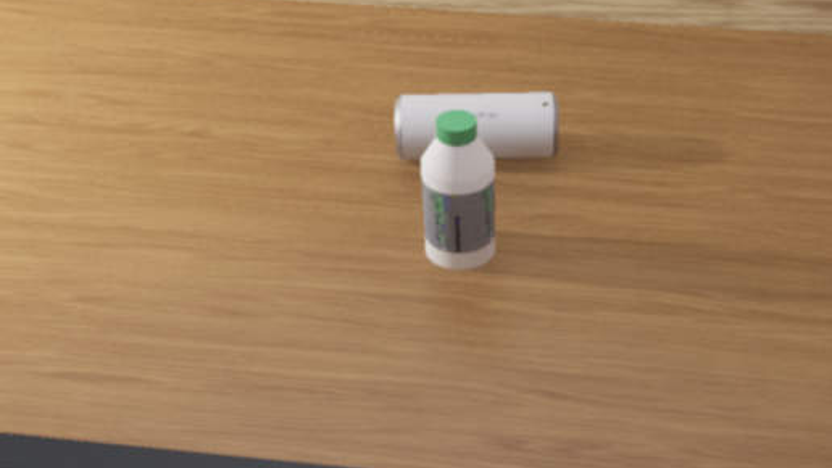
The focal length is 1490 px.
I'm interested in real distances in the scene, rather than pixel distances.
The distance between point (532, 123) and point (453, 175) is 15.7 centimeters.
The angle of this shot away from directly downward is 55 deg.
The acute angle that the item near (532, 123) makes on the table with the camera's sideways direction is 1 deg.
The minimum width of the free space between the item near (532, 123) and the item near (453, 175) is 8.1 centimeters.
